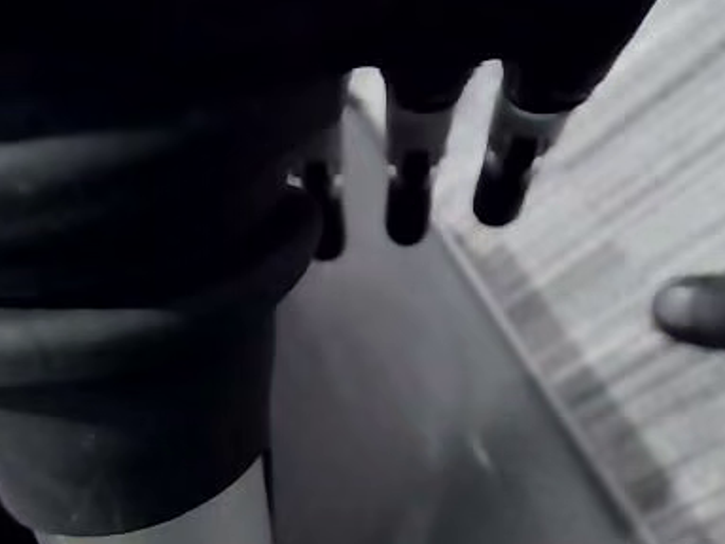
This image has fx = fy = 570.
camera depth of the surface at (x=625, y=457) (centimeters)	54.9
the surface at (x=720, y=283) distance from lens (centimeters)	50.9
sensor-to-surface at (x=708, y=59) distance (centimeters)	54.3
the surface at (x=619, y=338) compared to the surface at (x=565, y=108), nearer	surface at (x=565, y=108)
